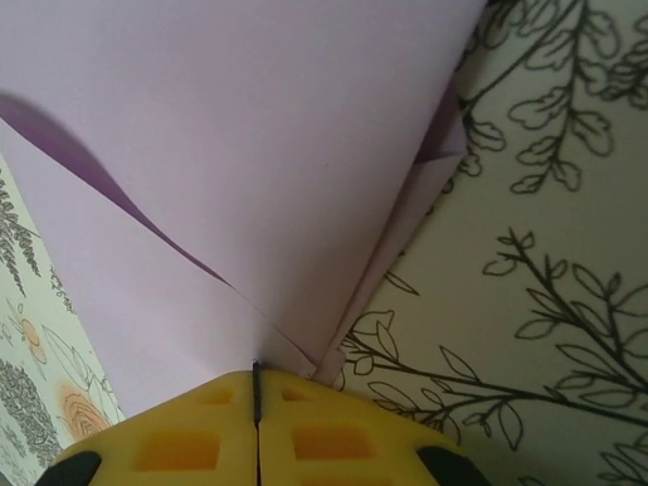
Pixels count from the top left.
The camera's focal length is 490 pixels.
(1) How far above or below the gripper's pointing line is the paper at (x=245, y=62) in the wrist camera image? Use cm.
Solution: 6 centimeters up
